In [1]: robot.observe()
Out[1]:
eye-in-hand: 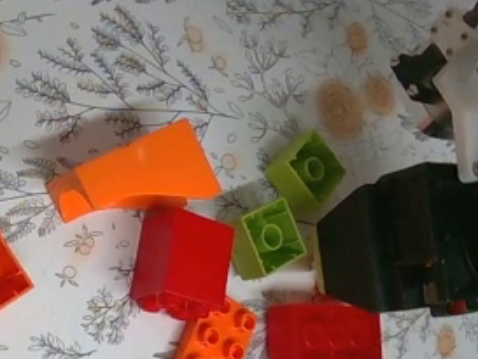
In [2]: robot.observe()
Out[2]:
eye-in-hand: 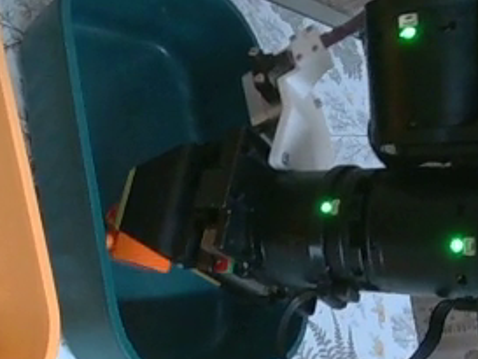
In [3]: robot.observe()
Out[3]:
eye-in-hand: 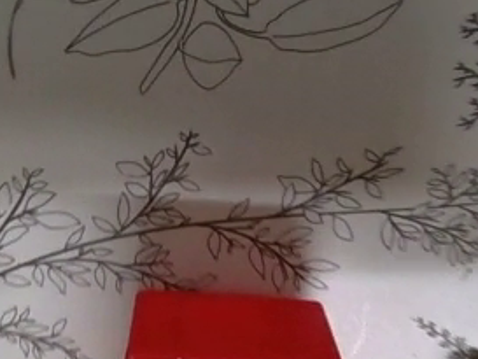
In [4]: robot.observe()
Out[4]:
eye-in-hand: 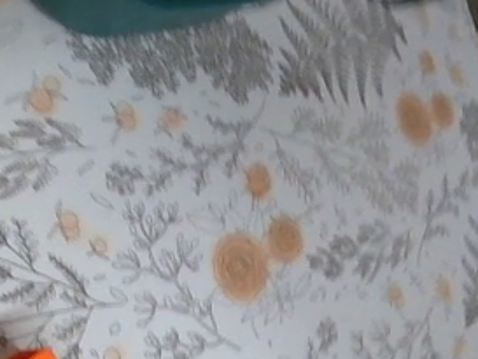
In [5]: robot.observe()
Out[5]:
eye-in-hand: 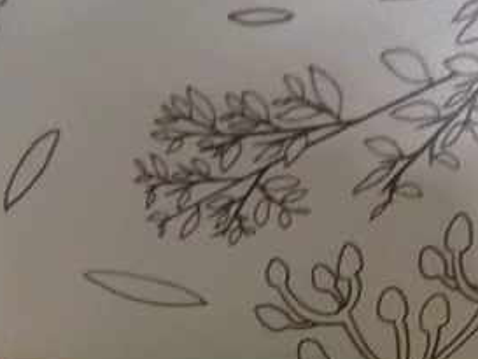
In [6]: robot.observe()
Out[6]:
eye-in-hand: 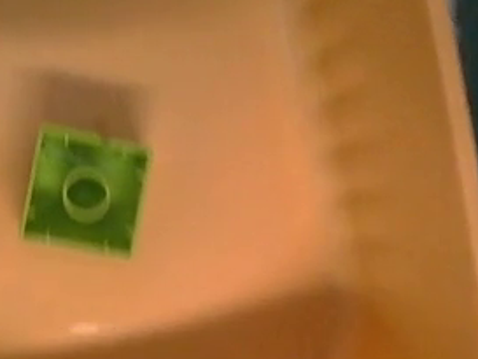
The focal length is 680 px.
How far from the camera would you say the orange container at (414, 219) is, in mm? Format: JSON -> {"answer_mm": 192}
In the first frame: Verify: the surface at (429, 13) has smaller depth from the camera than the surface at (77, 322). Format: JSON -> {"answer": false}
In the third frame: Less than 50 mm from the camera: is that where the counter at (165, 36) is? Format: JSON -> {"answer": false}
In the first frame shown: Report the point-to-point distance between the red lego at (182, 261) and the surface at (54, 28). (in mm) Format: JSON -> {"answer_mm": 123}
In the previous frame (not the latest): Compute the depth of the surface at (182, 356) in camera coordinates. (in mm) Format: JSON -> {"answer_mm": 81}
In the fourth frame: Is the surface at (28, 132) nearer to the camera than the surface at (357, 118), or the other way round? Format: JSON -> {"answer": "surface at (28, 132)"}
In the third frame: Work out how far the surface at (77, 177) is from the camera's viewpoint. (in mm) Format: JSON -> {"answer_mm": 111}
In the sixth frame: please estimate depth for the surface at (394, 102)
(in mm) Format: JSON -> {"answer_mm": 192}
